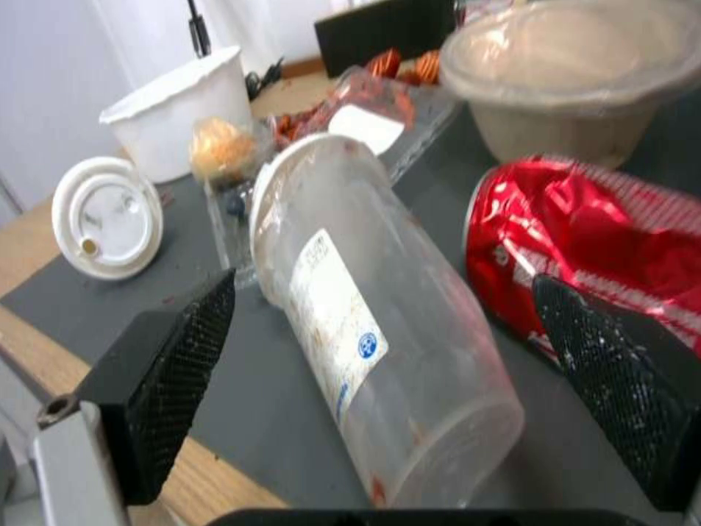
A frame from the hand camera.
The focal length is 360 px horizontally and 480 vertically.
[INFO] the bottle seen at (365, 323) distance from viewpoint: 14 cm
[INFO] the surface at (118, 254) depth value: 35 cm
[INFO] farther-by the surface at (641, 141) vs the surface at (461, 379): 16 cm
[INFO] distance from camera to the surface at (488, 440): 12 cm
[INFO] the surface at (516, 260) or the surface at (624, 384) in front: The surface at (624, 384)
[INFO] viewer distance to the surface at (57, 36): 111 cm
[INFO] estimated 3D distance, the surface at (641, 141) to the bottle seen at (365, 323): 29 cm
